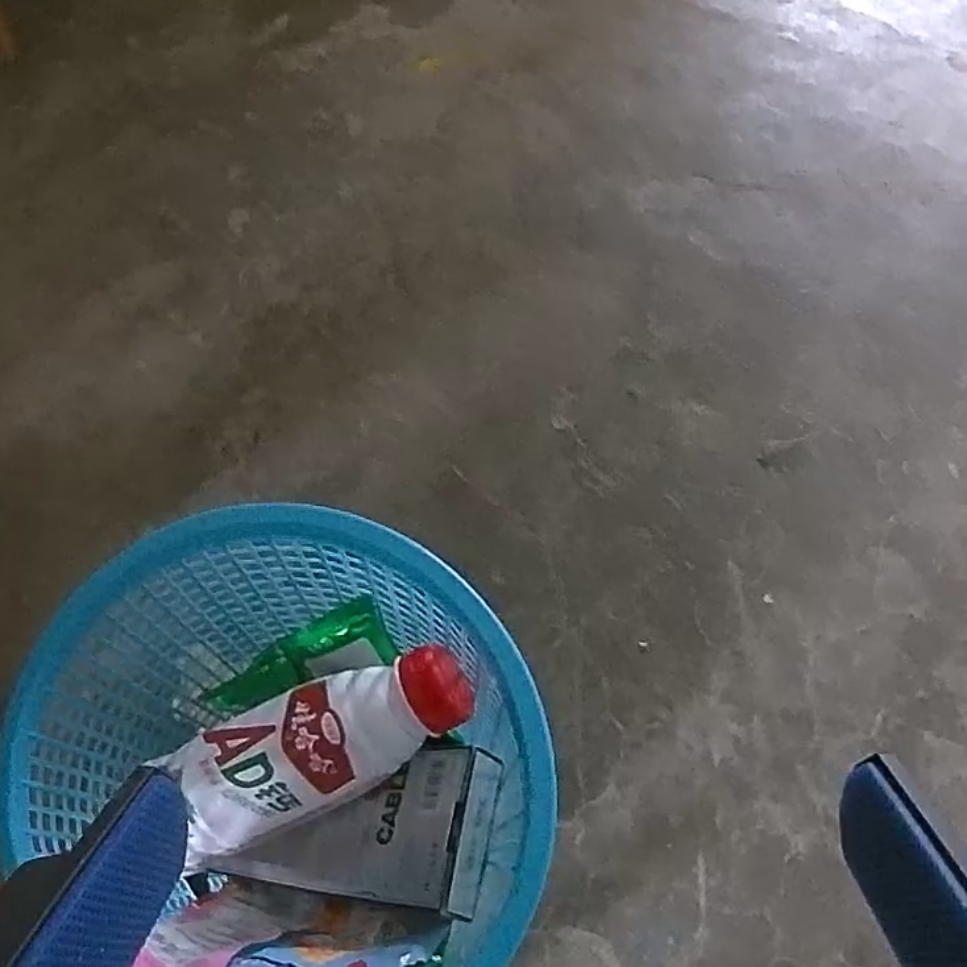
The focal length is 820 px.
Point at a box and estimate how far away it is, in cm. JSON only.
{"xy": [410, 841], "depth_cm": 34.5}
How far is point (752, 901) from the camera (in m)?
0.462
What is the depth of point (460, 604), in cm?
32.6
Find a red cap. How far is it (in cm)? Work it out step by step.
Position in the image: (432, 680)
Opposite edges: (413, 649), (458, 725)
Apparent size = sqrt((458 - 413)^2 + (725 - 649)^2) = 88 px
Actual size: about 3.8 cm
Depth = focal length * actual size / apparent size = 820 * 3.8 / 88 = 35.4 cm
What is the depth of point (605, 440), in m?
0.594
